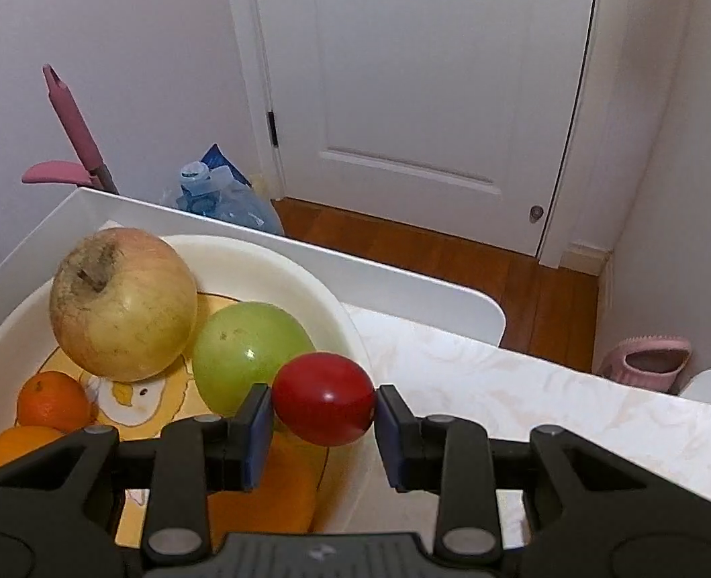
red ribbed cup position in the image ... red ribbed cup not found
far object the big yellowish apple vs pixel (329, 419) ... the big yellowish apple
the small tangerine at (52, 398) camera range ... 181 mm
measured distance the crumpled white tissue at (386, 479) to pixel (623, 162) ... not in the image
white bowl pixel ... (246, 248)
